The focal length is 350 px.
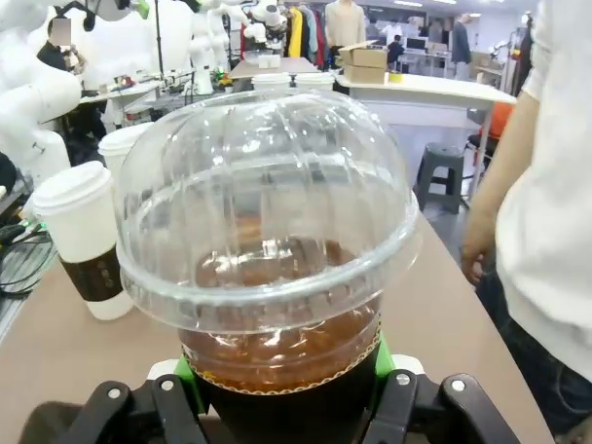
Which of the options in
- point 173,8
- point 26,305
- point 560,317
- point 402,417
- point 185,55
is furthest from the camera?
point 185,55

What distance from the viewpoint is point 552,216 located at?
1.047 feet

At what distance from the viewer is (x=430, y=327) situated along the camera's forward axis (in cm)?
34.8

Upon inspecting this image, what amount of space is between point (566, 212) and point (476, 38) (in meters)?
6.657

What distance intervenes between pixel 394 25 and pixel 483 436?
6613mm

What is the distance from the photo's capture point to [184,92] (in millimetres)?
2220

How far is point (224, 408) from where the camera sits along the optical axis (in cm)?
10.1

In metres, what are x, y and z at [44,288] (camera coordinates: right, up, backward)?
(-0.353, -0.091, -0.399)

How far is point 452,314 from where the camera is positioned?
0.361 meters

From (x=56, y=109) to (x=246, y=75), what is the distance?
1.645 meters

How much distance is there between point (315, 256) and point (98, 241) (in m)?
0.302

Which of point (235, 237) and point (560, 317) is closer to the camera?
point (235, 237)

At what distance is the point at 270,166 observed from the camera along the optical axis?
83mm

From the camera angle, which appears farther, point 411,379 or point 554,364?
point 554,364

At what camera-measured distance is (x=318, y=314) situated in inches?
3.23

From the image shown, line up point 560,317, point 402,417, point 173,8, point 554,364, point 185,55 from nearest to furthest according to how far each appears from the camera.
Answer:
point 402,417 → point 560,317 → point 554,364 → point 173,8 → point 185,55

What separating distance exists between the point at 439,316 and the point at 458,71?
20.801 ft

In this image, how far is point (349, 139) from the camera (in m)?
0.089

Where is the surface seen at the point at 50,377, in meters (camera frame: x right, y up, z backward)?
(-0.258, -0.161, -0.279)

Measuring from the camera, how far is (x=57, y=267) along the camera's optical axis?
1.446 feet

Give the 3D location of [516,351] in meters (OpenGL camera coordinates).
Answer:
(0.300, -0.173, -0.389)

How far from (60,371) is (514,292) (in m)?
0.543

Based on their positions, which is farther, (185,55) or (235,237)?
(185,55)
